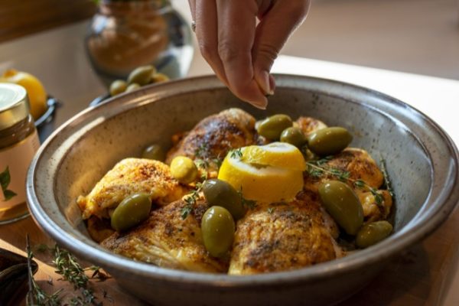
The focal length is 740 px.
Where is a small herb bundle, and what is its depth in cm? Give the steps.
Position in the image: (346, 177)
Endpoints: (306, 163), (392, 193)
Size in pixels = sqrt((392 - 306)^2 + (193 - 163)^2) = 91 px
Actual size ≈ 7.1 cm
Depth = focal length * actual size / size in pixels = 740 * 7.1 / 91 = 57.7 cm
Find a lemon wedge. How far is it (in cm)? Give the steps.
Position in the image: (265, 172)
Endpoints: (219, 171), (302, 173)
Size in pixels = sqrt((302 - 219)^2 + (173 - 171)^2) = 83 px
Actual size ≈ 6.3 cm
Depth = focal length * actual size / size in pixels = 740 * 6.3 / 83 = 56.2 cm
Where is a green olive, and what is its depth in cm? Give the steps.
Position in the image: (342, 205)
Endpoints: (327, 181), (358, 230)
Size in pixels = sqrt((358 - 327)^2 + (230 - 181)^2) = 58 px
Actual size ≈ 4.2 cm
Depth = focal length * actual size / size in pixels = 740 * 4.2 / 58 = 53.6 cm
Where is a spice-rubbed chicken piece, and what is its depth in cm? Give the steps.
Position in the image: (169, 241)
Endpoints: (103, 241), (227, 265)
Size in pixels = sqrt((227 - 103)^2 + (265 - 241)^2) = 126 px
Actual size ≈ 9.0 cm
Depth = focal length * actual size / size in pixels = 740 * 9.0 / 126 = 52.9 cm
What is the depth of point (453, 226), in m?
0.567
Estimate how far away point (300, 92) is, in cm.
67.7
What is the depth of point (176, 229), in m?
0.534
